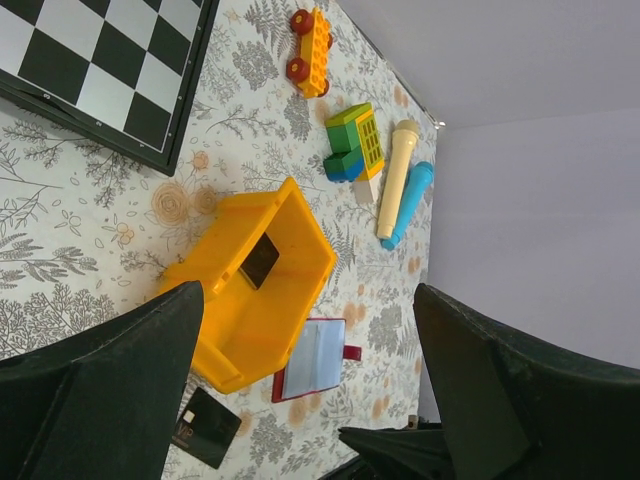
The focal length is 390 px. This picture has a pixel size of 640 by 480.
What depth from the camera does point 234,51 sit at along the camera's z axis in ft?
1.364

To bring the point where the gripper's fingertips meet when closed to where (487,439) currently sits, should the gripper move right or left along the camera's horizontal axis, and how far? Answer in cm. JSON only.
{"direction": "right", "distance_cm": 4.2}

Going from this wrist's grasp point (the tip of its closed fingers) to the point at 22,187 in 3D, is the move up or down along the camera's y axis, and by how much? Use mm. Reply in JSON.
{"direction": "up", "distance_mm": 56}

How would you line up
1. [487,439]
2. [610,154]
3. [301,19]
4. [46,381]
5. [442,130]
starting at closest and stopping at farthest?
1. [46,381]
2. [487,439]
3. [301,19]
4. [610,154]
5. [442,130]

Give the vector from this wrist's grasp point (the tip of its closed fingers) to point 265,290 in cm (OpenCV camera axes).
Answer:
(-5.2, 3.5, 29.5)

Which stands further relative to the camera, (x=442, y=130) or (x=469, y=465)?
(x=442, y=130)

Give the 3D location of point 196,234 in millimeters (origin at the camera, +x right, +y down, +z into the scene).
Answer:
(-113, -9, 380)

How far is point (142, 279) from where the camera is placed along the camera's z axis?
33.4 centimetres

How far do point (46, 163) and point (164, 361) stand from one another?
0.234m

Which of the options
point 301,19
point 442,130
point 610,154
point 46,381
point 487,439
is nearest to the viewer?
point 46,381

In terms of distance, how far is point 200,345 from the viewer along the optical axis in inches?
13.00

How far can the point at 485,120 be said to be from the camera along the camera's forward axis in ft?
3.151

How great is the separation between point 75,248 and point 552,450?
0.312 m

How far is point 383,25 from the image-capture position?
2.131ft

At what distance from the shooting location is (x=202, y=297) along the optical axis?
0.495ft

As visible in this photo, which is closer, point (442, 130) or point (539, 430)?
point (539, 430)

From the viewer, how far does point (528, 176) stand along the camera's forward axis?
910 millimetres

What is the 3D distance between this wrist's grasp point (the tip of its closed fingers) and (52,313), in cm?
22.6

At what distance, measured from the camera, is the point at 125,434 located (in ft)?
0.288

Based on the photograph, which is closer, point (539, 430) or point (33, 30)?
point (539, 430)

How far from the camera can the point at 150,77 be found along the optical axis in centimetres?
31.3

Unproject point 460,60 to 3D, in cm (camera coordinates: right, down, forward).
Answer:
(27.8, -34.3, 73.0)

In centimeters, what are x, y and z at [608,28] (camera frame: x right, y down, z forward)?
(46.1, -33.5, 60.4)

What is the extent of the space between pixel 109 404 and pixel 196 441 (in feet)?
1.147

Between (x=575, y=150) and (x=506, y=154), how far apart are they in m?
0.142

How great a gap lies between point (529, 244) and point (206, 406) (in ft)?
2.593

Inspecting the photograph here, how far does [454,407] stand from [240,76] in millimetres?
406
